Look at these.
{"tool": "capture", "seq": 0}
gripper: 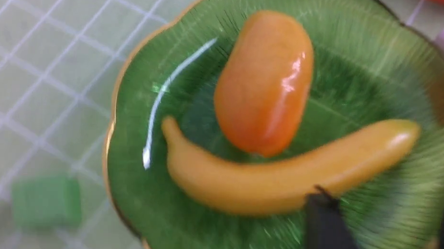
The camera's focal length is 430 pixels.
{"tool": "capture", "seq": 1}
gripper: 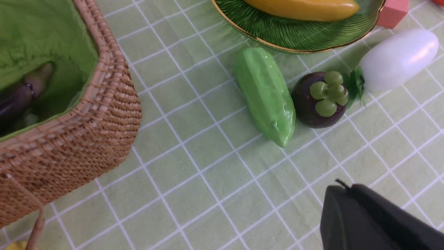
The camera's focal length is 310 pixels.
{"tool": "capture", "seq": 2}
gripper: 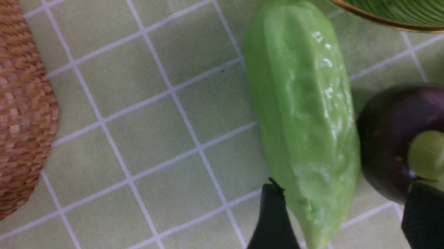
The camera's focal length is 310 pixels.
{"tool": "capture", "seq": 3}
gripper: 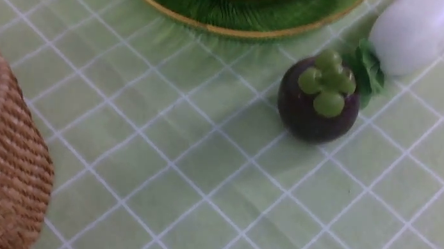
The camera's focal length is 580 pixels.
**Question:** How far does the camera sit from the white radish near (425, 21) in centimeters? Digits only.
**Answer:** 47.9

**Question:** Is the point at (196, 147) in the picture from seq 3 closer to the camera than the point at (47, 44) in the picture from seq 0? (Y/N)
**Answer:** N

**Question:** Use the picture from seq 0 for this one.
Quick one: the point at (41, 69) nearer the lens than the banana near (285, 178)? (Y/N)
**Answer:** N

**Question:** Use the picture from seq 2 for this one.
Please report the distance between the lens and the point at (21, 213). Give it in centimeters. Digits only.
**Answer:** 18.9

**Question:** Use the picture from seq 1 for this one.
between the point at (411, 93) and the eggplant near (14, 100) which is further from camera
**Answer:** point at (411, 93)

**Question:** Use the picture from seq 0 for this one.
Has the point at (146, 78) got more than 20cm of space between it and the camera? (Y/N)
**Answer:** Y

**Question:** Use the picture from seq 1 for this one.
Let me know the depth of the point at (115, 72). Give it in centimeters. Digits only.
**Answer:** 24.7

